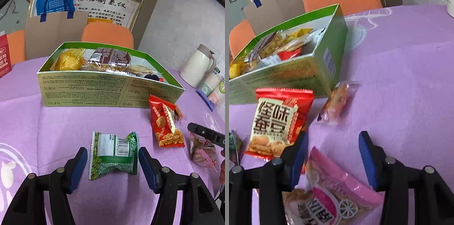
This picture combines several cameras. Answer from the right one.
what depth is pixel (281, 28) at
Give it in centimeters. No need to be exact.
27
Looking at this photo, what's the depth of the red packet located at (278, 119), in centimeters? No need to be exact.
14
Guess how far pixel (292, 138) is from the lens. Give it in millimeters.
141
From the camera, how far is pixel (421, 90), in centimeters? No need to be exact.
14
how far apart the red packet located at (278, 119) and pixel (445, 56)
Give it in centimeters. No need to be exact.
25
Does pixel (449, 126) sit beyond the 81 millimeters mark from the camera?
Yes
